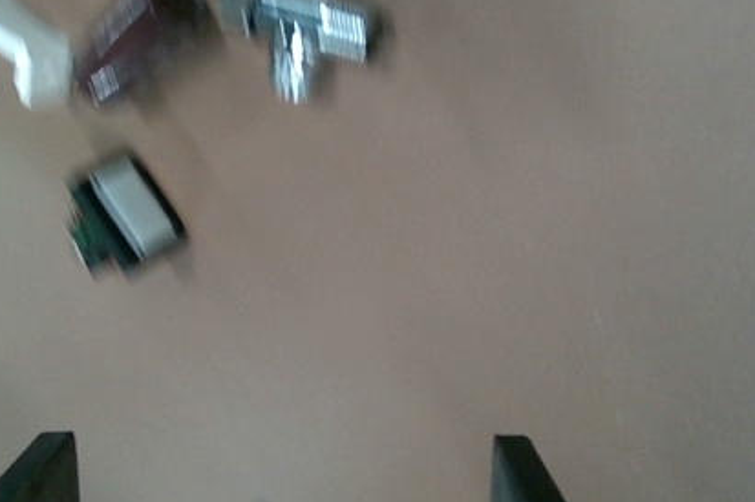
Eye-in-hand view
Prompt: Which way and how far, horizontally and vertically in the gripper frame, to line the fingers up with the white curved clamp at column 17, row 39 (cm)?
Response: Shift 12.4 centimetres to the left and 12.2 centimetres up.

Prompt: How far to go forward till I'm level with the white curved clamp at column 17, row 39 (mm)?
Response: 150 millimetres forward.

